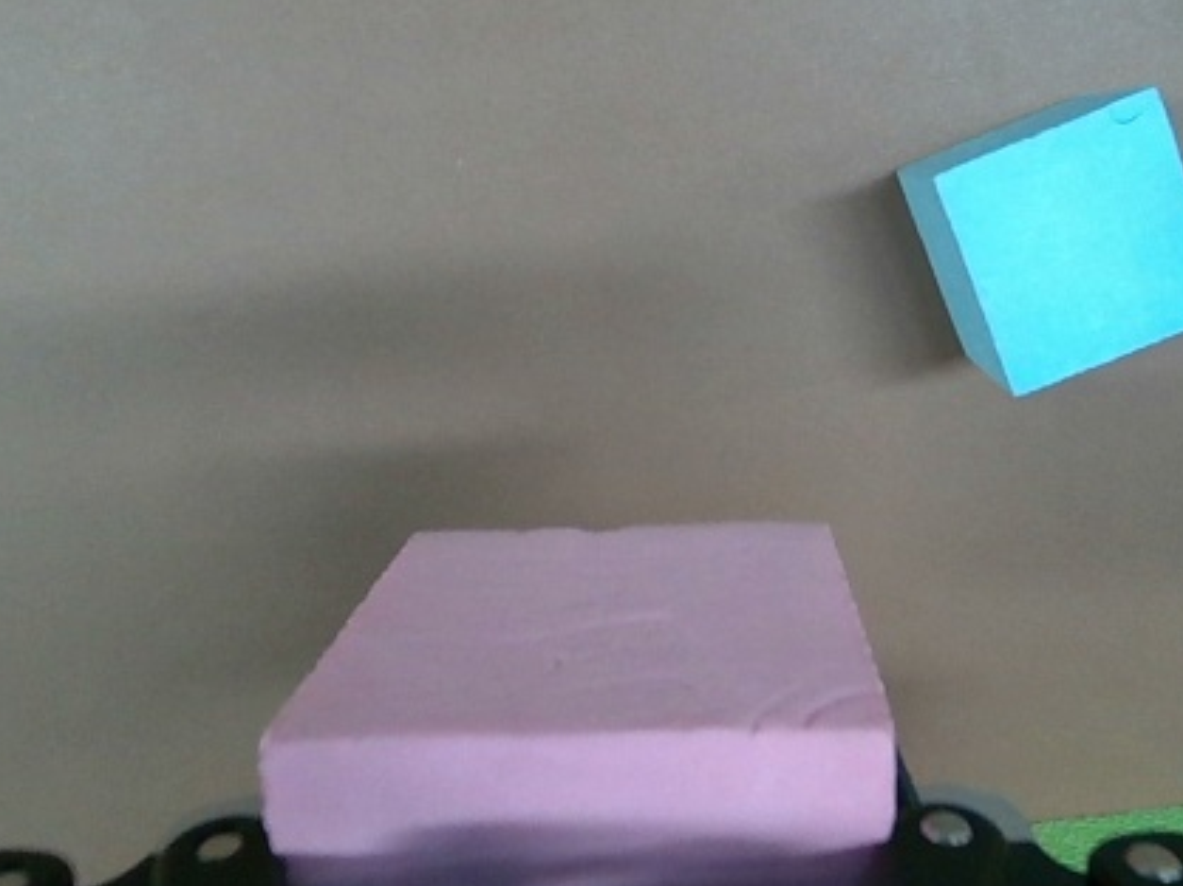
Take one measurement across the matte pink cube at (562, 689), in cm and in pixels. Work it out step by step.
True size ~ 6.1 cm
Edges: (301, 689), (881, 689)
Size in the image = 881 - 301 = 580 px
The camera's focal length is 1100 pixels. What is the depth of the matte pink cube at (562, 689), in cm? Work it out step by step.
Depth = focal length * true size / size in the image = 1100 * 6.1 / 580 = 11.6 cm
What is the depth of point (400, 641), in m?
0.126
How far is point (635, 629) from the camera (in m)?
0.128
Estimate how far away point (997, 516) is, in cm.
34.5
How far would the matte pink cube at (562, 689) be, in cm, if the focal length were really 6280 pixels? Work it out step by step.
Depth = focal length * true size / size in the image = 6280 * 6.1 / 580 = 66.0 cm
